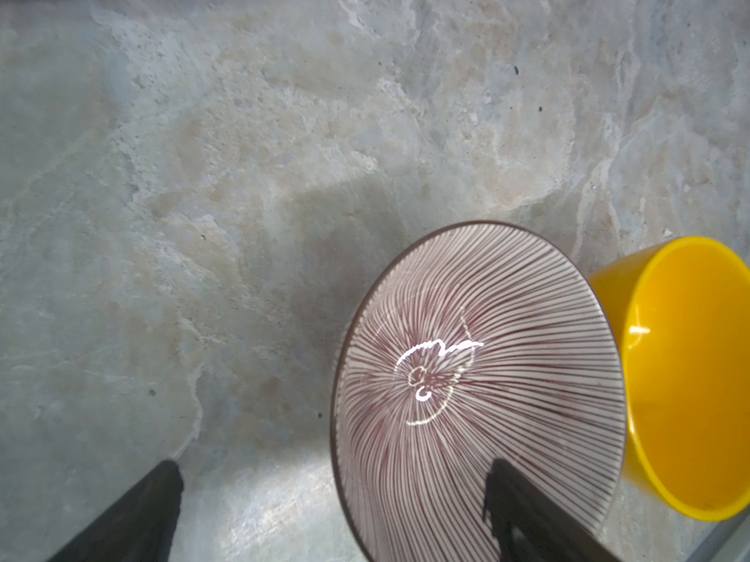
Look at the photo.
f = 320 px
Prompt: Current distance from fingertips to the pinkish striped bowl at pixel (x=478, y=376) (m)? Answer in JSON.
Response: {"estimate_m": 0.084}

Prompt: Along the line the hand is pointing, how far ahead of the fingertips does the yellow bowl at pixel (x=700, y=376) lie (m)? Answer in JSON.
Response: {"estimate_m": 0.067}

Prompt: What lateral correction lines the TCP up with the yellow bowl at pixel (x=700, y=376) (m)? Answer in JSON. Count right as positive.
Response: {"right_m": 0.192}

